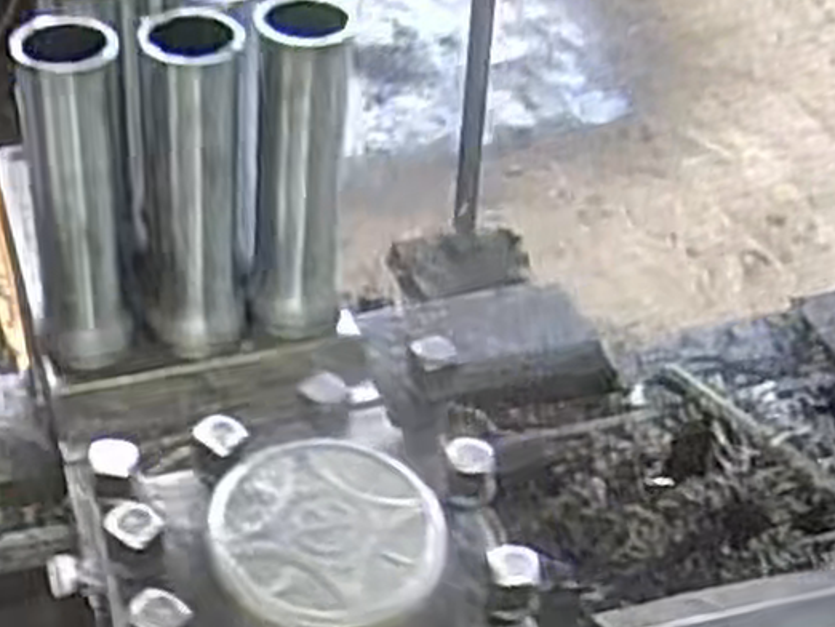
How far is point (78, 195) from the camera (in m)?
0.64
